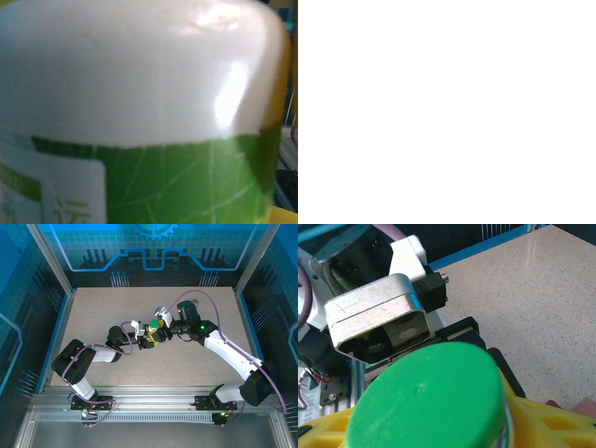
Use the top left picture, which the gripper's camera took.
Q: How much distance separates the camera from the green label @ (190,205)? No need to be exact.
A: 0.04 meters.
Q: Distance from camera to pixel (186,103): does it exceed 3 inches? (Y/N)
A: N.
